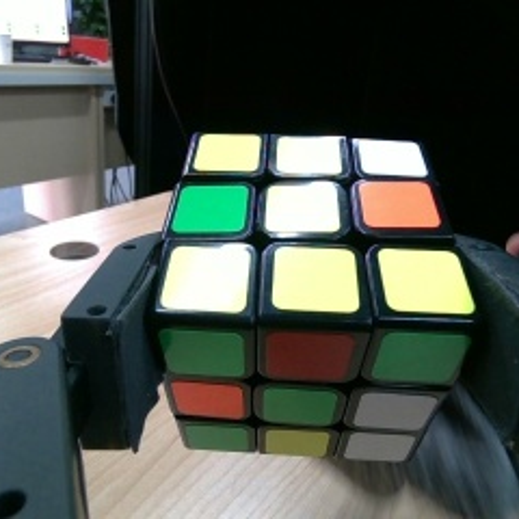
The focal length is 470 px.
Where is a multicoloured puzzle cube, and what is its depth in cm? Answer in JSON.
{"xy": [314, 308], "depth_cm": 8.2}
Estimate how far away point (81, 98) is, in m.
1.727
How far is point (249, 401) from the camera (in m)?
0.098
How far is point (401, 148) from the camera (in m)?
0.124
